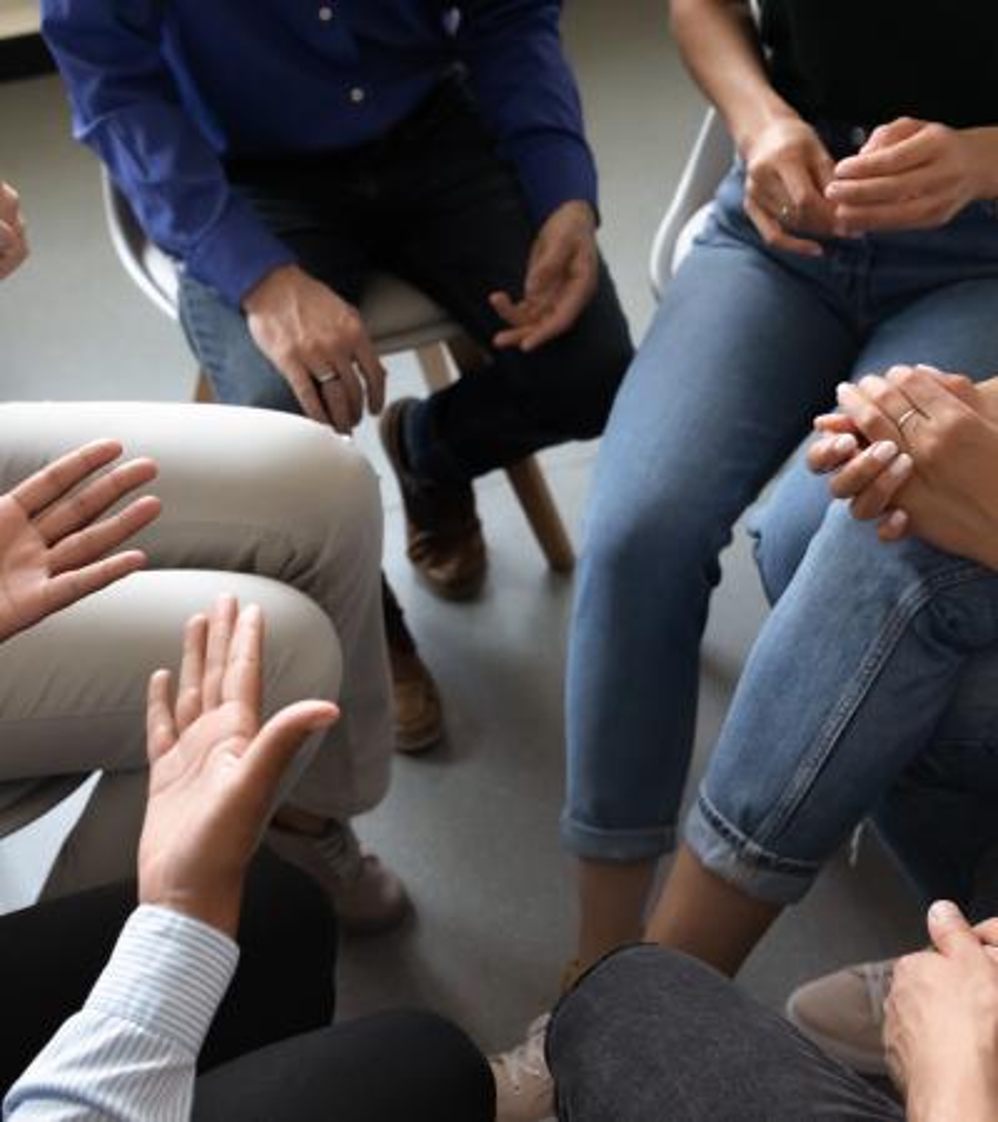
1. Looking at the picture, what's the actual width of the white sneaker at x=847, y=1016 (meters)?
0.09
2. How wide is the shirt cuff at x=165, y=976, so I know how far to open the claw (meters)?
0.10
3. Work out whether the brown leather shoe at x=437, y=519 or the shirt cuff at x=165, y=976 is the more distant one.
brown leather shoe
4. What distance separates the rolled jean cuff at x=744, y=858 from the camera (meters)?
1.60
